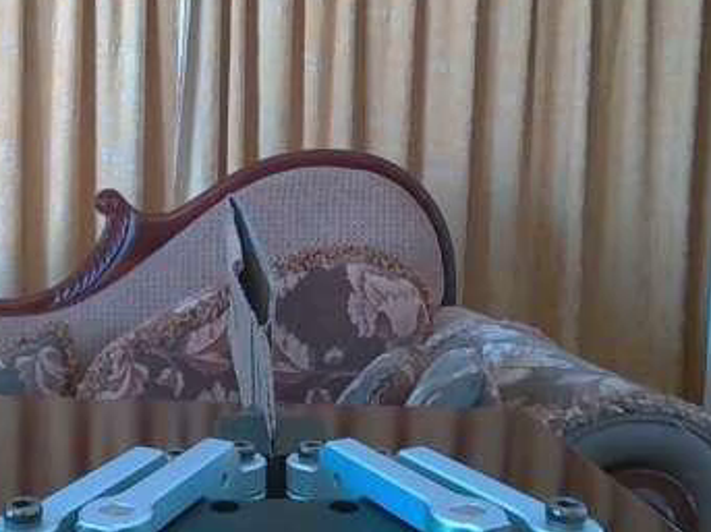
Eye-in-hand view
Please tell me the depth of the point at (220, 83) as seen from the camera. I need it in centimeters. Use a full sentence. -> In this image, the depth of the point at (220, 83) is roughly 237.1 cm.
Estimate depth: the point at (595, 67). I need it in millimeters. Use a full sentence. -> From where the picture was taken, the point at (595, 67) is about 2593 mm away.
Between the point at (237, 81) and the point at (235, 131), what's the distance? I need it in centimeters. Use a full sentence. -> Taking depth into account, the point at (237, 81) and the point at (235, 131) are 14.8 cm apart.
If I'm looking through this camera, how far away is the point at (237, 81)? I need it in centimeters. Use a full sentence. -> The distance from the camera to the point at (237, 81) is 238.7 cm.
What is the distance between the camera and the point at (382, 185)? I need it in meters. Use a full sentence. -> The point at (382, 185) appears at a camera distance of 1.922 m.
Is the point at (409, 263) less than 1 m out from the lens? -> No.
